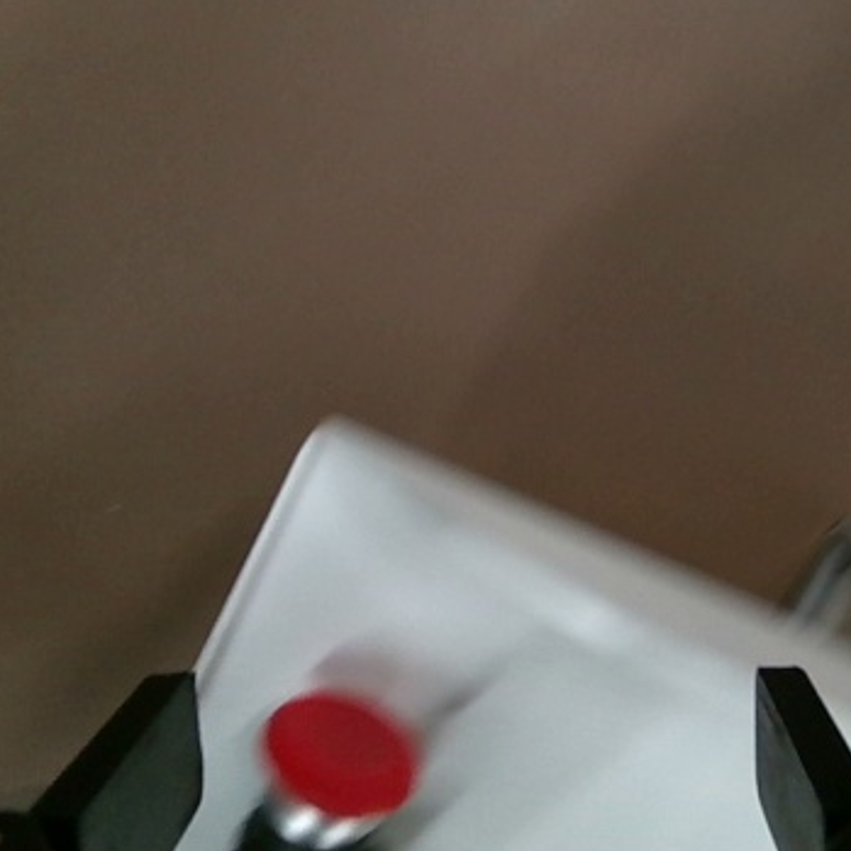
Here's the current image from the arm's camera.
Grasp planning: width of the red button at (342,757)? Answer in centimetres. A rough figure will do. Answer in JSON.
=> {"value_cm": 3}
